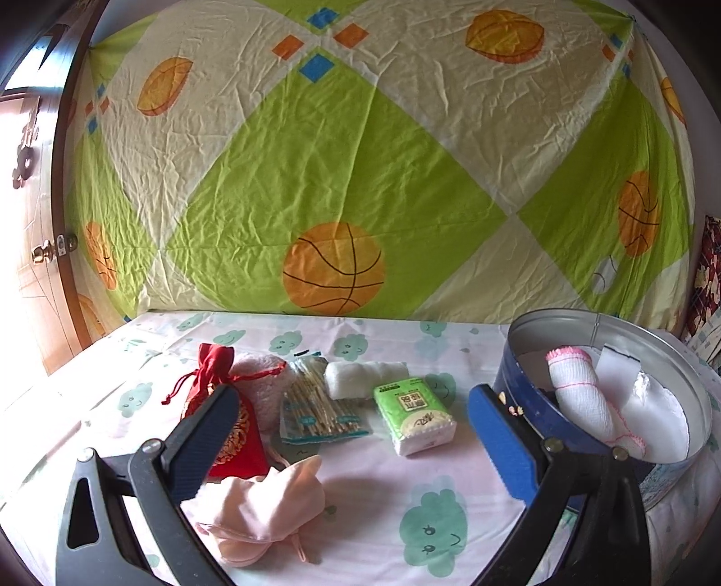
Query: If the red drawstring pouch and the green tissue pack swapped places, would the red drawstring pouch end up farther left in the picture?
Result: no
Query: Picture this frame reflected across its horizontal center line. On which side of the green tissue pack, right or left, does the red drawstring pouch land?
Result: left
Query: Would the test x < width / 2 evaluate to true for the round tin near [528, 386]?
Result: no
